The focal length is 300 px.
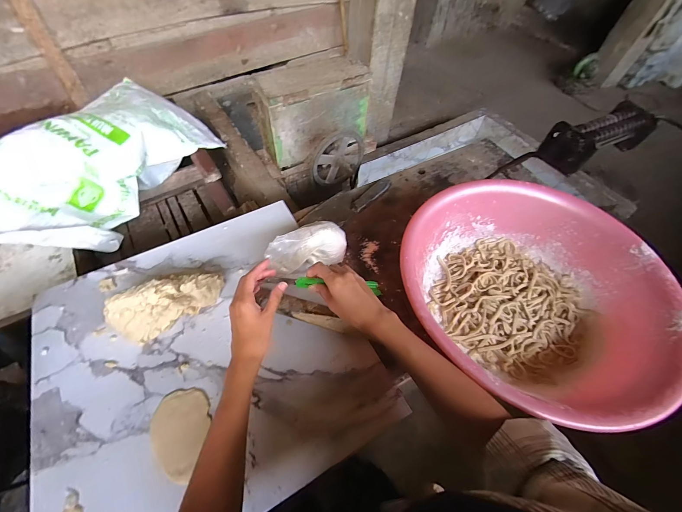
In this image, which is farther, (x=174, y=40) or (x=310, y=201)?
(x=174, y=40)

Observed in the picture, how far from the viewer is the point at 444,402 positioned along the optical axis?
14.20 inches

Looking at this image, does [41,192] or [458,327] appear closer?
[458,327]

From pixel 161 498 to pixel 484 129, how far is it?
2.427 metres

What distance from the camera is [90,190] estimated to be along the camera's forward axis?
33.89 inches

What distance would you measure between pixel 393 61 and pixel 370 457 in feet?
6.264

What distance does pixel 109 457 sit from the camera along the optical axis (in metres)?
0.410

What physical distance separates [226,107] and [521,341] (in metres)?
1.551

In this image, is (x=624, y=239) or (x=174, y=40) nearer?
(x=624, y=239)

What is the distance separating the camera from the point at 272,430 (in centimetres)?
43.2

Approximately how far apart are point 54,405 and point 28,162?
0.721 meters

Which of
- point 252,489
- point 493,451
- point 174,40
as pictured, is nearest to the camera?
point 493,451

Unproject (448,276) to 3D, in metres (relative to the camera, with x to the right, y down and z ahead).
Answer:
(0.208, 0.040, 0.579)

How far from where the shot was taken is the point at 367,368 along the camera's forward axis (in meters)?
0.473

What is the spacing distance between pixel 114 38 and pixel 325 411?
59.05 inches

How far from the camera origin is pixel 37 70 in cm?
104.5

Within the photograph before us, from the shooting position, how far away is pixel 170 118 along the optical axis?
979 mm

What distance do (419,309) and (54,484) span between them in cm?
54.0

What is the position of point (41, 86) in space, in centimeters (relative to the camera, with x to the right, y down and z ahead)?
(-108.9, -61.4, 107.7)

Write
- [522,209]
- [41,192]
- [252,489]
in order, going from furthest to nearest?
[41,192]
[522,209]
[252,489]

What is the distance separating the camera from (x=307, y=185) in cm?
104.9

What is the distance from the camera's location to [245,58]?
4.728 feet

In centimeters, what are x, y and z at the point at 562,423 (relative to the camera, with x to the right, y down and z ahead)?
(25.9, 19.5, 34.8)
